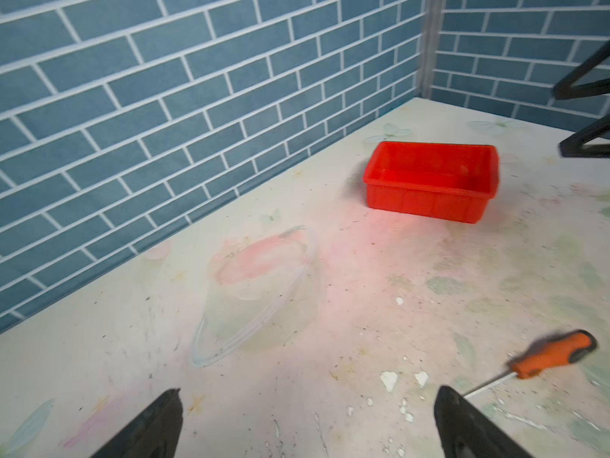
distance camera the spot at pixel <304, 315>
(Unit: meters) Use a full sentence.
The spot at pixel <304, 315> appears at a camera distance of 0.356 m.
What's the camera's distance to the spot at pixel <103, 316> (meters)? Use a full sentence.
The z-distance from the camera to the spot at pixel <103, 316> is 0.427 m.
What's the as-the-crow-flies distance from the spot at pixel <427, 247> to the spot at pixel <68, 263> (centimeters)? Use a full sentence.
The distance of the spot at pixel <427, 247> from the spot at pixel <68, 263> is about 63.8 cm.
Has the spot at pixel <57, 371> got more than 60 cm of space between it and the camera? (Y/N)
N
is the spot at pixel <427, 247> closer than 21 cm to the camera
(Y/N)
N
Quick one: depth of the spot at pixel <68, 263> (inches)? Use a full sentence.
The distance from the camera to the spot at pixel <68, 263> is 18.9 in.
